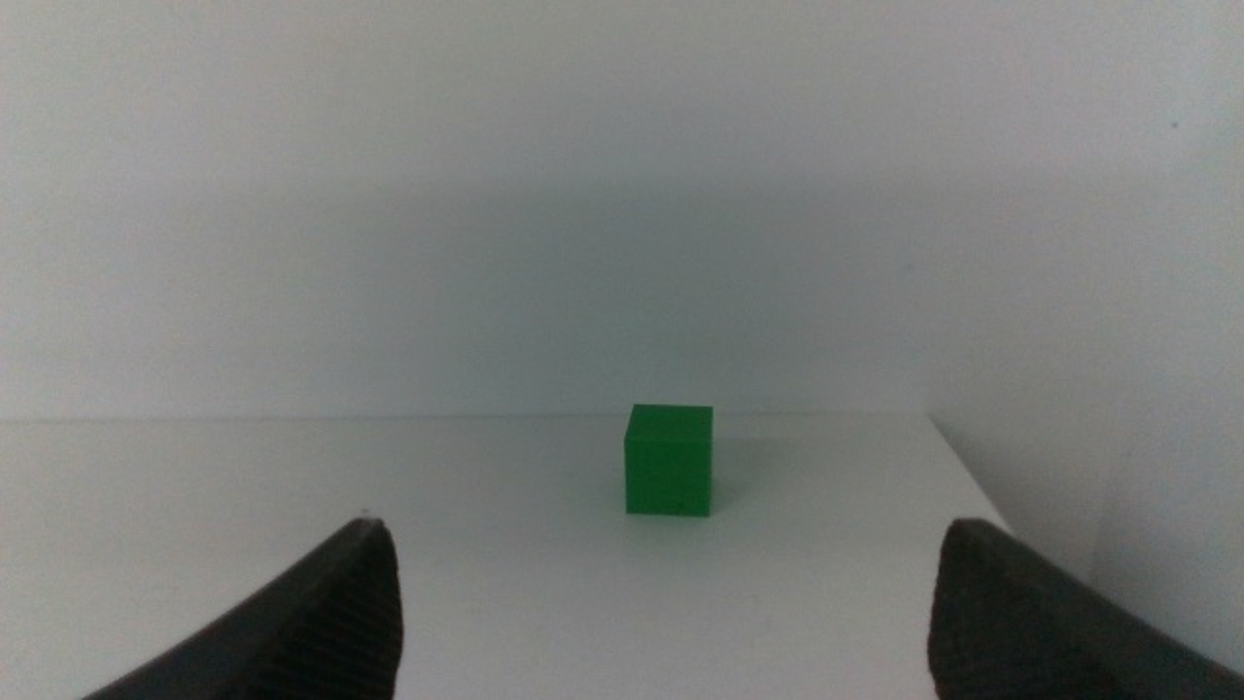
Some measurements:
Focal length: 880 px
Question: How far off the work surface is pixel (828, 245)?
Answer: 131 mm

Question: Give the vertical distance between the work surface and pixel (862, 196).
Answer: 165 mm

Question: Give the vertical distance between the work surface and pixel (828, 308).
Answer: 84 mm

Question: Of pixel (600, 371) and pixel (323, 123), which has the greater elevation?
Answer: Pixel (323, 123)

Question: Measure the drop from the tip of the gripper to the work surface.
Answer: 208 mm

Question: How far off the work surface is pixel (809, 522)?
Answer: 0 mm

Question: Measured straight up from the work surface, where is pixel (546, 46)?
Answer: 268 mm

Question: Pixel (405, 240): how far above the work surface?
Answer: 140 mm

